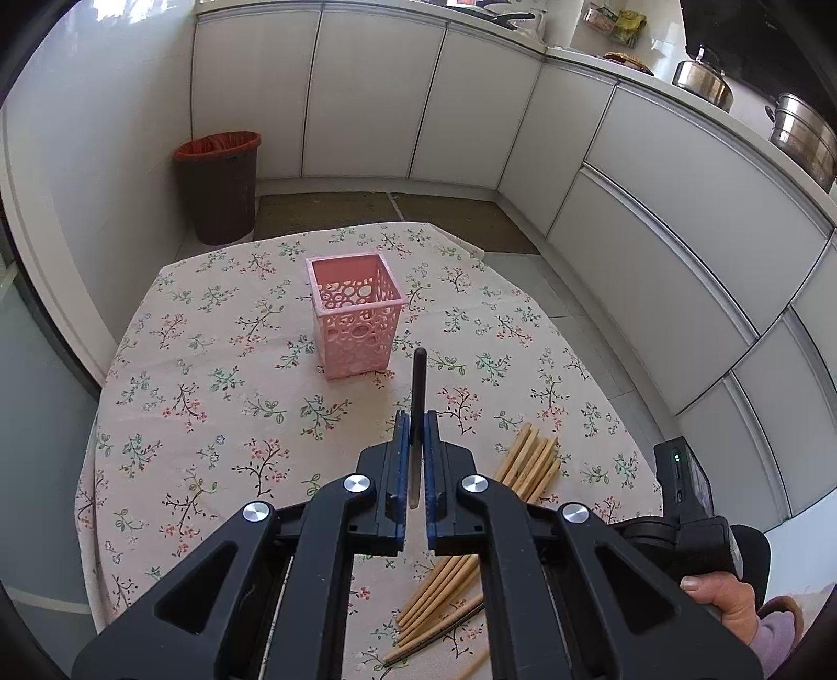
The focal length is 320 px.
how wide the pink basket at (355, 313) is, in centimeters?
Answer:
around 7.3 centimeters
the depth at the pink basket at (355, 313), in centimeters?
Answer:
around 25.5 centimeters
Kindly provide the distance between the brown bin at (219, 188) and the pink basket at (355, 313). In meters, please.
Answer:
around 0.745 meters
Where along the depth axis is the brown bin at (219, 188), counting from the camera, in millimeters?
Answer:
around 670 millimeters
